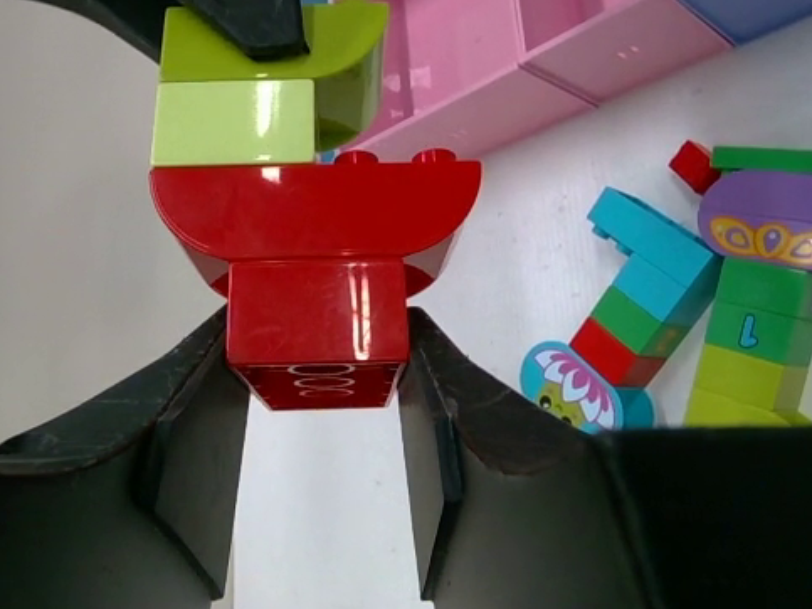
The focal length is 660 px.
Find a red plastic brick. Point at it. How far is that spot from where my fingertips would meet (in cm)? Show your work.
Where the fingertips would meet: pixel (321, 320), depth: about 14.9 cm
Red plastic brick: pixel (609, 357), depth: about 31.4 cm
Ahead = object depth - fingertip depth = 31.4 - 14.9 = 16.5 cm
Right of the fingertips: about 13.1 cm
Down from the fingertips: about 3.6 cm
Distance = sqrt(ahead^2 + right^2 + down^2) = sqrt(16.5^2 + 13.1^2 + 3.6^2) = 21.4 cm
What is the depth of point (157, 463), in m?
0.08
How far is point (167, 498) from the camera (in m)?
0.08
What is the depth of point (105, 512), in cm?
6.2
